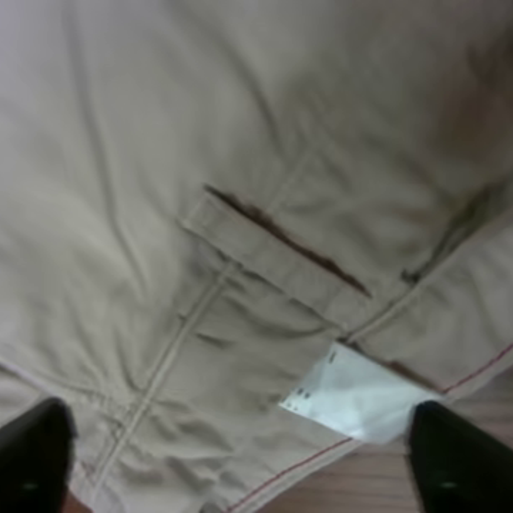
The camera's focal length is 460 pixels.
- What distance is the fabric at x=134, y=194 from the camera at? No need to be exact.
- 151 mm
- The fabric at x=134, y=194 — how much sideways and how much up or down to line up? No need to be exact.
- 35 mm left, 26 mm up
